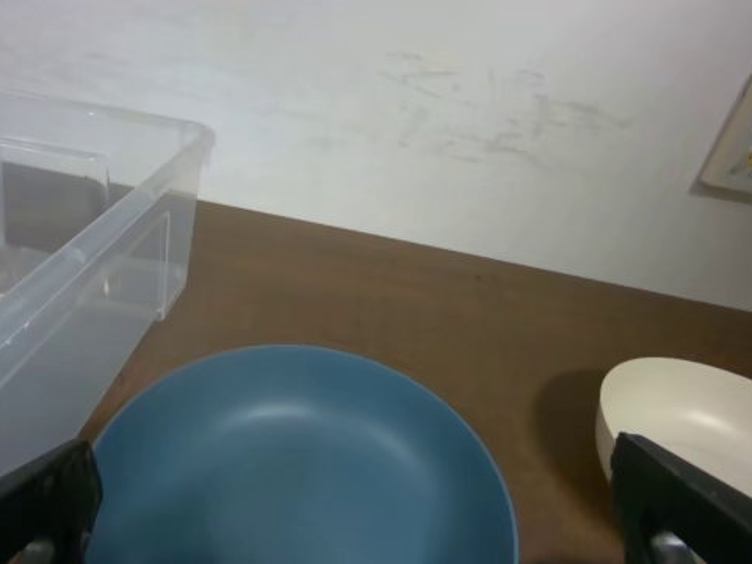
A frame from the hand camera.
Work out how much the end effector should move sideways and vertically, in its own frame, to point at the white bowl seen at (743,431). 29.8 centimetres to the right and 18.8 centimetres down
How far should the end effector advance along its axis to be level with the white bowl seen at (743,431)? 22.7 centimetres
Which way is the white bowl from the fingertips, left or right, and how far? 29.8 centimetres to the right
